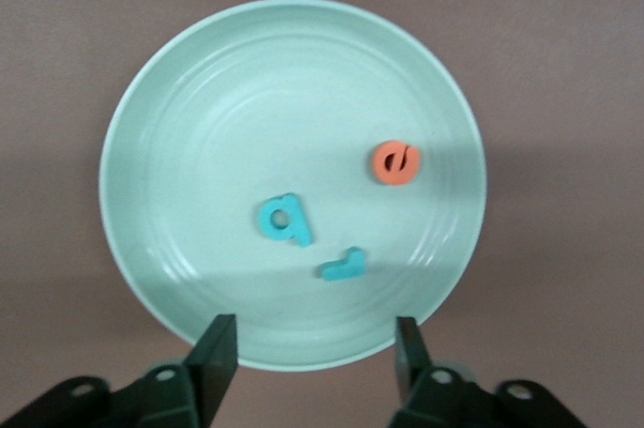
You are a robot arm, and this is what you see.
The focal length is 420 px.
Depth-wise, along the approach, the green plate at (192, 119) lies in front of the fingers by 6.6 centimeters.
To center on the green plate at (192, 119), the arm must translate left.
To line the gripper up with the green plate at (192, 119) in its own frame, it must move 8.8 centimeters up.
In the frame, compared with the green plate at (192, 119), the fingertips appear lower.
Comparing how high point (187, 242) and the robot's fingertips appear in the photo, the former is higher.
